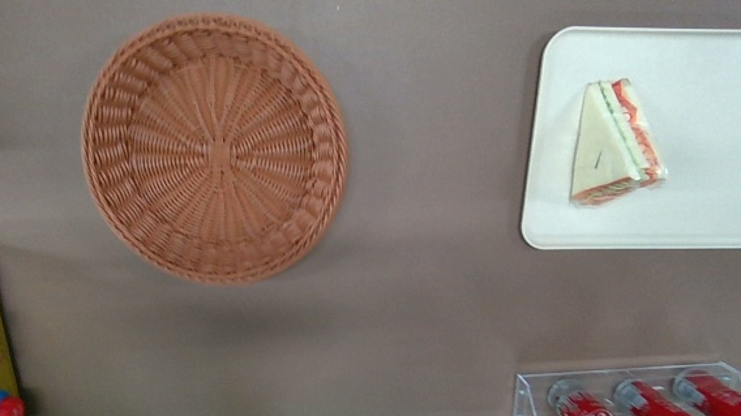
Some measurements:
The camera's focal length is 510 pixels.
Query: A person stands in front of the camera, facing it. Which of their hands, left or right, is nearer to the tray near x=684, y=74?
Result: left
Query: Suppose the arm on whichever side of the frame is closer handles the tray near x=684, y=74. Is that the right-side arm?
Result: yes
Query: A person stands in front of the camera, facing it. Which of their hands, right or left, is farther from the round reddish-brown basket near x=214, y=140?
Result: left
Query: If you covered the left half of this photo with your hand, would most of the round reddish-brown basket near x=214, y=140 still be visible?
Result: no
